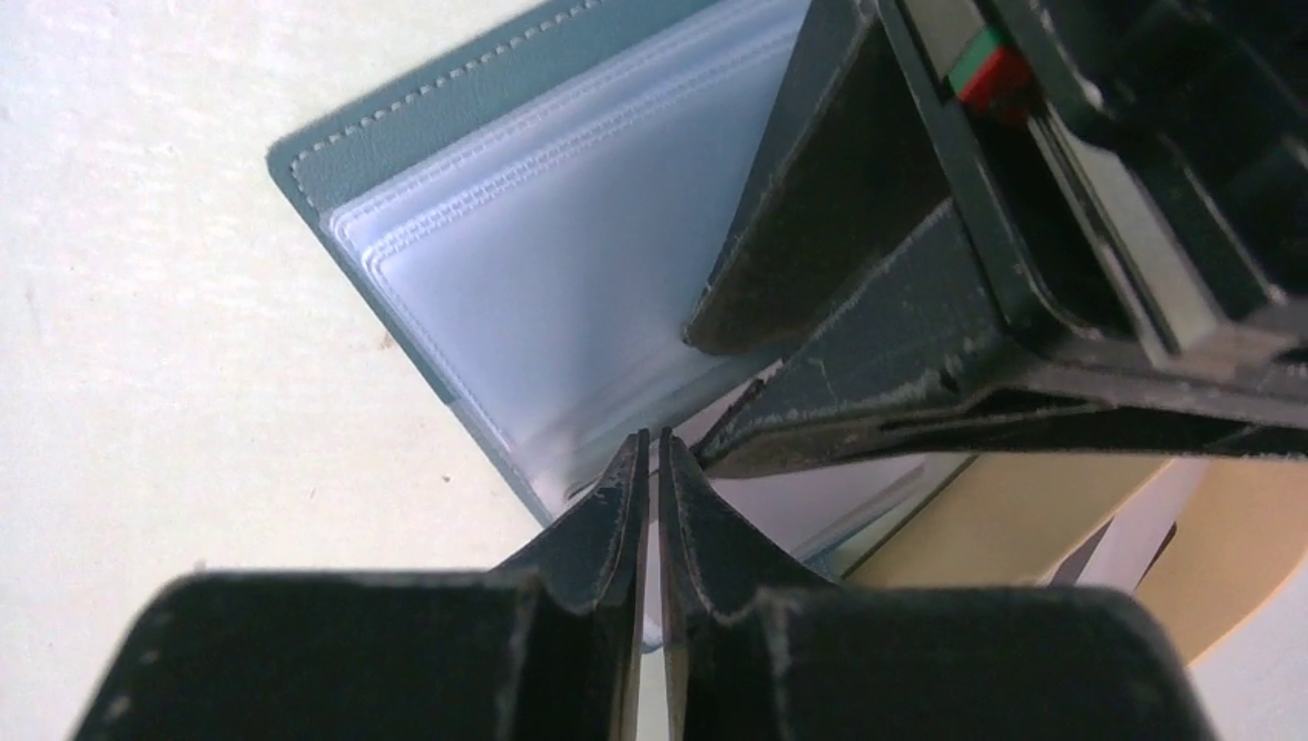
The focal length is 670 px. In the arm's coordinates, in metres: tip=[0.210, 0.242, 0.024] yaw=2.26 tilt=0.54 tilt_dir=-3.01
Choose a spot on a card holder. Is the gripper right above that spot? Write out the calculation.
Card holder: at (463, 147)
Going straight down, the gripper lands at: (640, 425)
Gap right in the image ≈ -0.033 m
Gap up in the image ≈ 0.064 m
Image right, in the arm's axes = (cos(yaw), sin(yaw)) = (cos(2.26), sin(2.26)) = (-0.636, 0.772)
Image up, in the arm's axes = (-sin(yaw), cos(yaw)) = (-0.772, -0.636)
Move = gap right × image right + gap up × image up = -0.033 × (-0.636, 0.772) + 0.064 × (-0.772, -0.636) = (-0.028, -0.066) m
Target = tip + move = (0.210, 0.242) + (-0.028, -0.066) = (0.182, 0.176) m
Length of the move = √((-0.028)² + (-0.066)²) = 0.072 m
Lined up (within 0.02 m)? 0.072 ≥ 0.02, so no
